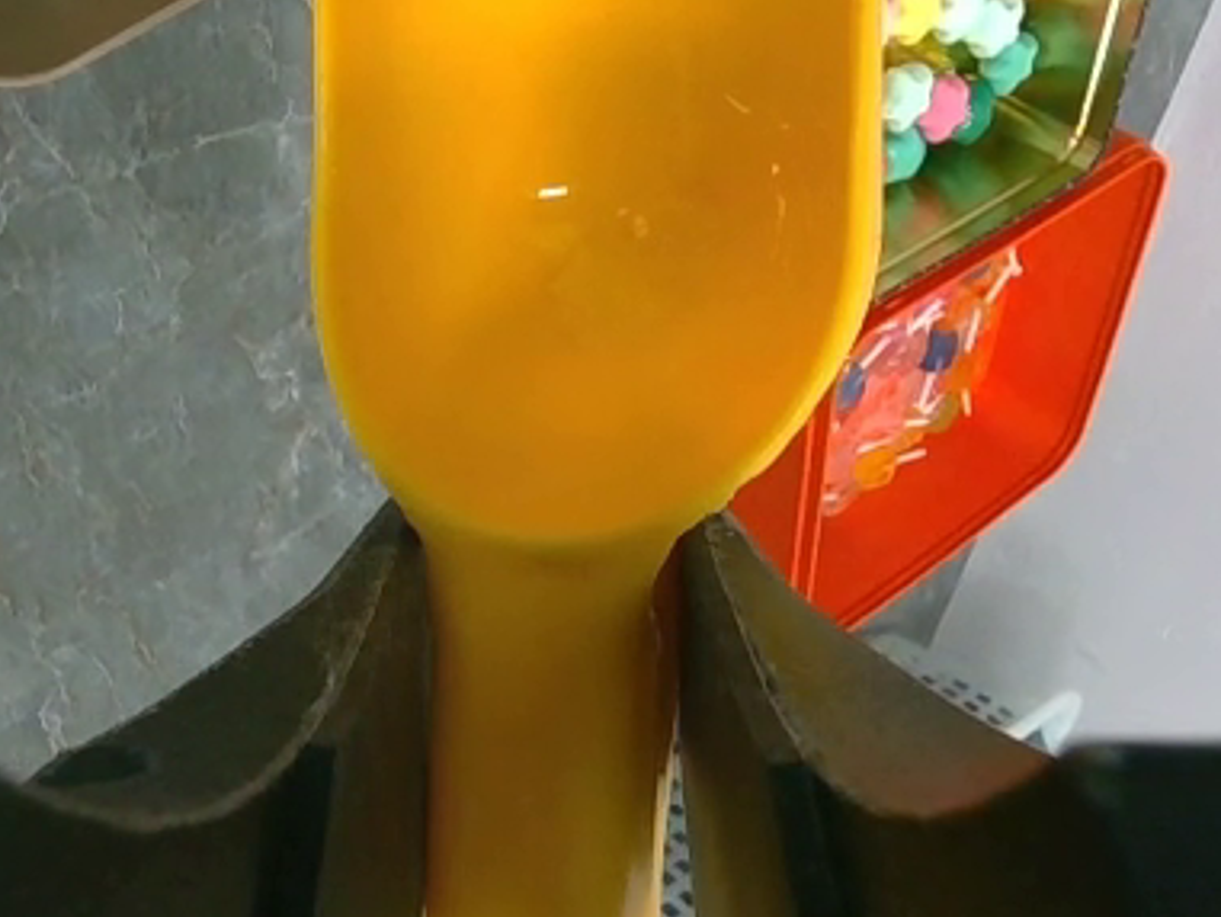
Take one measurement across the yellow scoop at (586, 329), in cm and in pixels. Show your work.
True size ~ 5.6 cm
Edges: (320, 327), (852, 332)
Size in the image = sqrt((852 - 320)**2 + (332 - 327)**2) = 532 px
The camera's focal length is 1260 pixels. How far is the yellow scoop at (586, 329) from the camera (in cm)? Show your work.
Depth = focal length * true size / size in the image = 1260 * 5.6 / 532 = 13.3 cm
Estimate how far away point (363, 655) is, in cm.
9.4
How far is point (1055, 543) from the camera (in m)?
0.720
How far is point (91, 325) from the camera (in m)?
0.294
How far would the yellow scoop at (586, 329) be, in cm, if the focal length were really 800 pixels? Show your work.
Depth = focal length * true size / size in the image = 800 * 5.6 / 532 = 8.4 cm
